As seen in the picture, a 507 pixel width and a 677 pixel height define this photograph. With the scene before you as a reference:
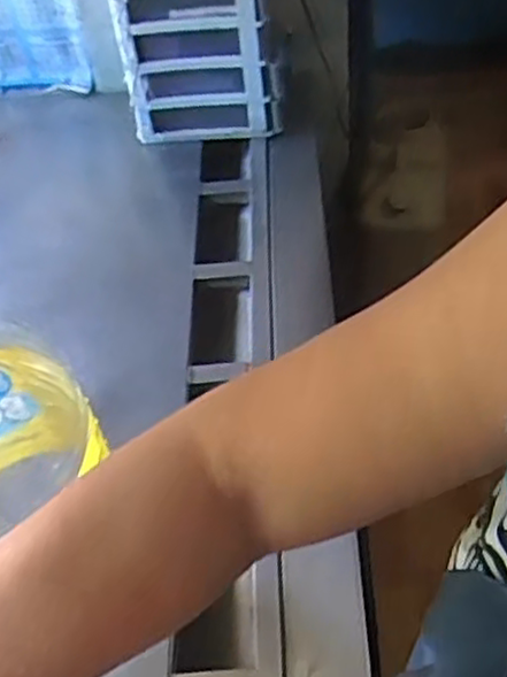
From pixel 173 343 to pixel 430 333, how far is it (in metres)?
0.86

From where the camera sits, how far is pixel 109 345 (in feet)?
3.63

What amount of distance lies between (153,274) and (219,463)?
930 millimetres

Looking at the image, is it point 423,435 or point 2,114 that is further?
point 2,114

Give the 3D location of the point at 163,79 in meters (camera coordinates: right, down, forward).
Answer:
(-0.138, -0.399, 1.242)

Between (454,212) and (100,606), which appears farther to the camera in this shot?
(454,212)

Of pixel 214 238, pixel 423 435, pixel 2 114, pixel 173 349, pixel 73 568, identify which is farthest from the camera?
pixel 2 114

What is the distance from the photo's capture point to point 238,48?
3.938ft

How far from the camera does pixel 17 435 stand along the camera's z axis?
0.77 meters

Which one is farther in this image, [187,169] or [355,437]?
[187,169]

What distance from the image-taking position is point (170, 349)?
1.12 m

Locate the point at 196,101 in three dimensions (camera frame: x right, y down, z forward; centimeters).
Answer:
(-9.1, -37.6, 127.6)

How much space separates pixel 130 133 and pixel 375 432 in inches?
45.27

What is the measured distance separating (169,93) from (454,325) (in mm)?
1067

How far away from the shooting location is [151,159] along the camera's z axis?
1.34m

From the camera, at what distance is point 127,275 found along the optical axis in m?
1.24

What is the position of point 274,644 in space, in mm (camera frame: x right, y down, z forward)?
(20, 282, 757)

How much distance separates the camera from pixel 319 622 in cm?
75.2

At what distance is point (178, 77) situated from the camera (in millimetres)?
1243

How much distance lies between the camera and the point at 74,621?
33.7cm

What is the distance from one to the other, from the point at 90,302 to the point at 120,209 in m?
0.22

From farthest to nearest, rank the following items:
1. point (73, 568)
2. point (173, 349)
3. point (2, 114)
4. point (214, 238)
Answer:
point (2, 114), point (214, 238), point (173, 349), point (73, 568)

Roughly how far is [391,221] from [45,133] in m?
0.66
